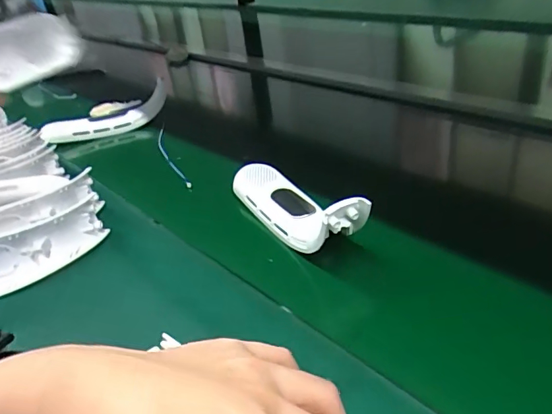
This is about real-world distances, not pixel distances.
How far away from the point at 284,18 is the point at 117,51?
0.516 meters

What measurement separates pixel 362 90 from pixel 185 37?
1656mm

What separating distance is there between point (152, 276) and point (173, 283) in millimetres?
24

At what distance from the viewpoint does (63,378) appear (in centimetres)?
18.7

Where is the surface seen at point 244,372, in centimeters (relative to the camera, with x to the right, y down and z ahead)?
(-1.3, 7.1, 20.0)

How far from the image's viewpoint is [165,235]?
453 mm

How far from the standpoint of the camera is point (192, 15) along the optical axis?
6.195 ft

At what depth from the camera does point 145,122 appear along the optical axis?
2.374 feet

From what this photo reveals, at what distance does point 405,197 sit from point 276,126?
0.655 meters

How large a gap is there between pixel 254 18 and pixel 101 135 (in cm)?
108.3

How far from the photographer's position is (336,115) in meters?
0.977

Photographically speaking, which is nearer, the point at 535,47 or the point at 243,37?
the point at 243,37

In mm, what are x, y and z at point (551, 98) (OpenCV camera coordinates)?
(858, -339, 1399)

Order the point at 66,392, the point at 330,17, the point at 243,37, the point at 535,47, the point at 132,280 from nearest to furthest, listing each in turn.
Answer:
the point at 66,392
the point at 132,280
the point at 330,17
the point at 243,37
the point at 535,47

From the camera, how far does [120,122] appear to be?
0.723m

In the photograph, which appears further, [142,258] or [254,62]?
[254,62]

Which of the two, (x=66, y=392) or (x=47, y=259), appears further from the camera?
(x=47, y=259)

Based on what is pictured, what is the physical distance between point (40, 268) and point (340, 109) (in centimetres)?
63.6

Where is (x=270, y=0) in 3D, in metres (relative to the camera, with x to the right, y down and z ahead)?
(-0.016, -0.676, 1.520)

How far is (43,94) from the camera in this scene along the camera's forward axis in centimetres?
105.1

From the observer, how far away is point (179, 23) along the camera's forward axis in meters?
2.023

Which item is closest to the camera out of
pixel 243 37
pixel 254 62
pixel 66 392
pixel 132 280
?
pixel 66 392

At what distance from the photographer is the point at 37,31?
19.55 inches
